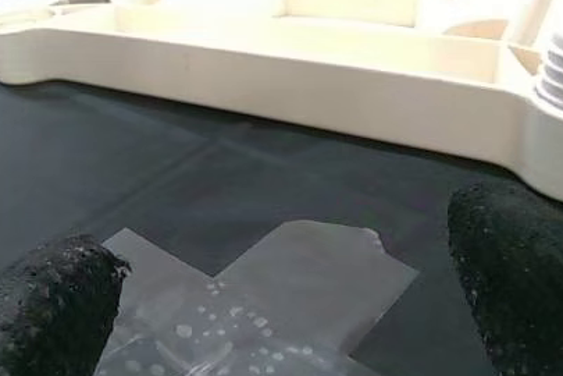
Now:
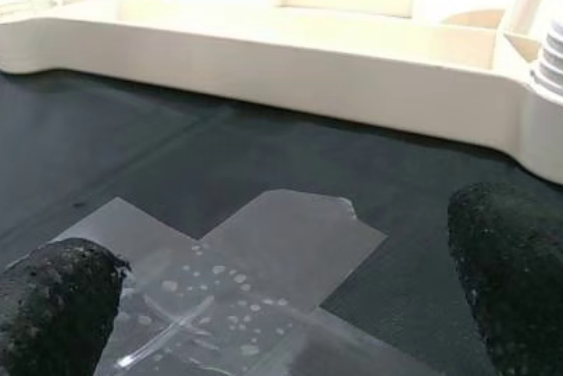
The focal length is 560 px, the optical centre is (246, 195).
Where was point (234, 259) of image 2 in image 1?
[253, 300]
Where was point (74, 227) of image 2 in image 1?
hidden
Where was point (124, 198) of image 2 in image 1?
[133, 229]
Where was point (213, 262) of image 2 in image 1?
[230, 303]
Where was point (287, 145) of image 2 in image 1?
[304, 169]
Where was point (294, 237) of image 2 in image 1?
[316, 274]
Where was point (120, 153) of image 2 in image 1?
[127, 178]
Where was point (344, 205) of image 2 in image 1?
[370, 237]
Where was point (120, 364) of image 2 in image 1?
out of view
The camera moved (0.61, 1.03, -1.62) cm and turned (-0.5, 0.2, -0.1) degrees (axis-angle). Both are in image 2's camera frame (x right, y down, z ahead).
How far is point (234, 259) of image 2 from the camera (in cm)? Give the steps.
Match in image 1: (253, 300)
Lens distortion: small
With the camera's turn undone = (253, 300) rotated by (0.5, -0.2, 0.1) degrees = (251, 295)
Parallax in y = 295 - 259 = 36 px
Pixels from centre = 295 - 195 = 100 px
Depth = (focal length * move down - pixels from centre * move ahead) / parallax = (560 * 1.03 - 100 * (-1.62)) / 36 = (576.8 - (-162)) / 36 = 738.8 / 36 = 20.5 cm
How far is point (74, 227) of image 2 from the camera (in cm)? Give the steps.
Match in image 1: hidden, so can't triangulate
Depth by eye ≈ 23.3 cm
